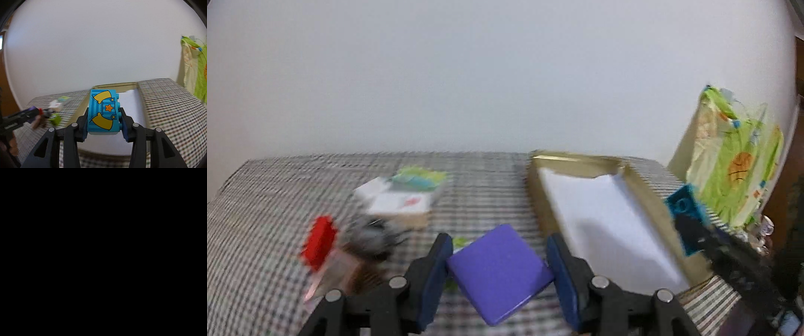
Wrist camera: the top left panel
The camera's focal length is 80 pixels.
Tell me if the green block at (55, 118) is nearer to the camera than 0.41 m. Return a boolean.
True
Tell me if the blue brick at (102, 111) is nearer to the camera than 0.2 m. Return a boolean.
True
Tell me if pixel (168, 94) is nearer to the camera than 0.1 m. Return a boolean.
False
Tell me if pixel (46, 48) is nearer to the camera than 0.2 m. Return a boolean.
False
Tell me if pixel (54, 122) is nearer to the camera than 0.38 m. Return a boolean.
True
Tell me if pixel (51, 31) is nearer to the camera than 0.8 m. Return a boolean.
True
